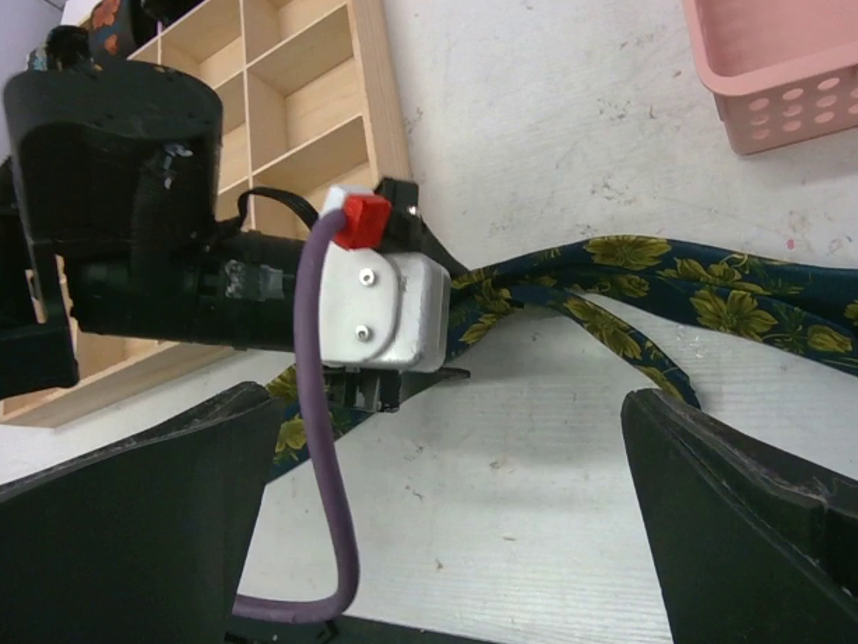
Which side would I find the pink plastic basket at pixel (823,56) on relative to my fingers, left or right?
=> My answer: right.
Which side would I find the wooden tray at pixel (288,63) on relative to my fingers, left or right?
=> My answer: left.
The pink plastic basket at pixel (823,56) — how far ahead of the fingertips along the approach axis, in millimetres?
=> 162 mm along the approach axis.
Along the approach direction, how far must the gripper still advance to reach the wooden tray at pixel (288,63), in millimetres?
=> It's 409 mm.
